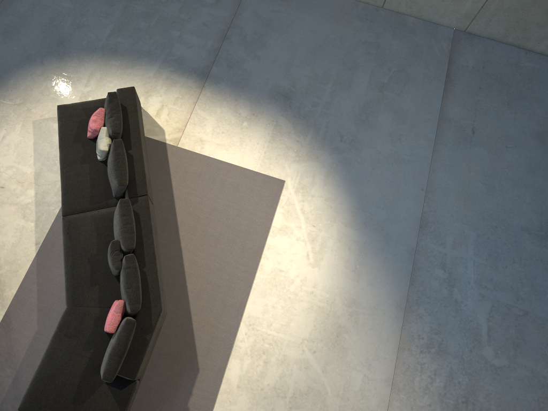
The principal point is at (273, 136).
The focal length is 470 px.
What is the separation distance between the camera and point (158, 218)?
19.9 ft

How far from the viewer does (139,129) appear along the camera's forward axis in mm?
5987

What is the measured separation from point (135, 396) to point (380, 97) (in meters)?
5.05

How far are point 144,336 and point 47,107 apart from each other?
352cm

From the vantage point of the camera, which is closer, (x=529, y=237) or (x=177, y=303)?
(x=177, y=303)

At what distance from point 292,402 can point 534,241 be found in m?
3.80

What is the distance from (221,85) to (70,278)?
327cm

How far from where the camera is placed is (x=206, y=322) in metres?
5.59

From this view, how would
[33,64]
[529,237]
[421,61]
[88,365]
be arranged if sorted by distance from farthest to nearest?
[421,61], [33,64], [529,237], [88,365]

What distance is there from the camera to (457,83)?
730cm

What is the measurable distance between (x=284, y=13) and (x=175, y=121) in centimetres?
256

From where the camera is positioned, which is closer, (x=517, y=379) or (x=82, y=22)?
(x=517, y=379)

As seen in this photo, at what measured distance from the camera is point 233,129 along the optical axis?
21.9ft

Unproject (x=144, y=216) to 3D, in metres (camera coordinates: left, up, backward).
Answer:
(1.51, -0.93, -5.50)

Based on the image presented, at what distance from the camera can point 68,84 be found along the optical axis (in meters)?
6.79

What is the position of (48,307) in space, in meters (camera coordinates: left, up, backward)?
(2.65, -2.02, -5.53)

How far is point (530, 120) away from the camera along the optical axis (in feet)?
23.3

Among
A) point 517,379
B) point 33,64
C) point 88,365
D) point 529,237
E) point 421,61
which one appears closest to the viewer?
point 88,365

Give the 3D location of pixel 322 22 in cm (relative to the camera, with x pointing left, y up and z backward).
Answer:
(-78, 185, -759)

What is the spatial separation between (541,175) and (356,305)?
132 inches

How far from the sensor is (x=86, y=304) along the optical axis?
519 centimetres

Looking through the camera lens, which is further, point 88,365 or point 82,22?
point 82,22

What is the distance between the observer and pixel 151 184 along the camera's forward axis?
6.25 meters
